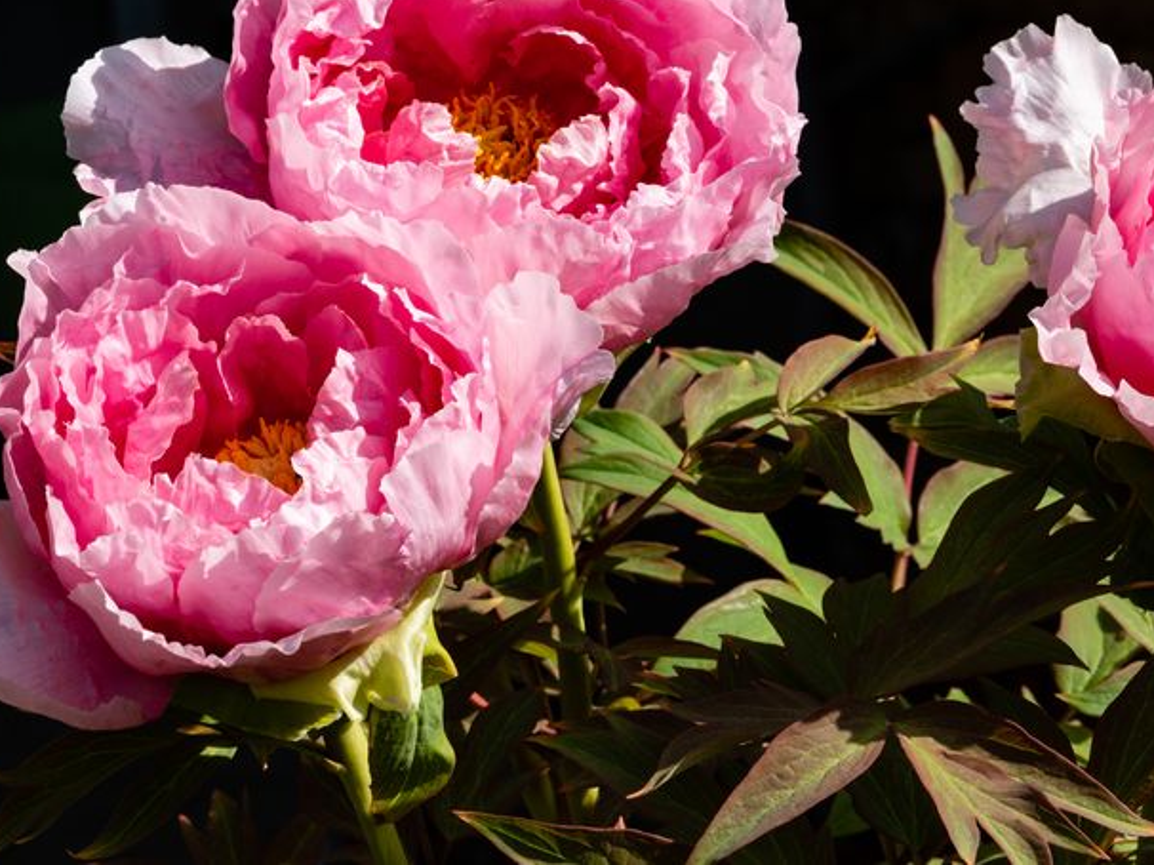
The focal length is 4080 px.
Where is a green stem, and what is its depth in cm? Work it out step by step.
Position in the image: (564, 593)
Edges: (545, 442), (579, 721)
Size in pixels = √((579 − 545)² + (721 − 442)²) = 281 px
Physical size ≈ 7.0 cm
Distance from the camera = focal length × physical size ÷ size in pixels = 4080 × 7.0 ÷ 281 = 101.6 cm
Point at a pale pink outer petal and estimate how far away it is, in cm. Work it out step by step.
Position in the image: (513, 437)
Edges: (414, 566), (566, 300)
Size in pixels = √((566 − 414)² + (566 − 300)²) = 306 px
Physical size ≈ 6.7 cm
Distance from the camera = focal length × physical size ÷ size in pixels = 4080 × 6.7 ÷ 306 = 89.3 cm
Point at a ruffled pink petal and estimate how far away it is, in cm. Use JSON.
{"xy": [4, 622], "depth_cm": 89.2}
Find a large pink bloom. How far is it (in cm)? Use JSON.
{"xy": [229, 450], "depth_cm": 93.0}
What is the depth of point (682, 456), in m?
1.067
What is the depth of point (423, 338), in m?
0.908
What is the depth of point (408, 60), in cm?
99.1
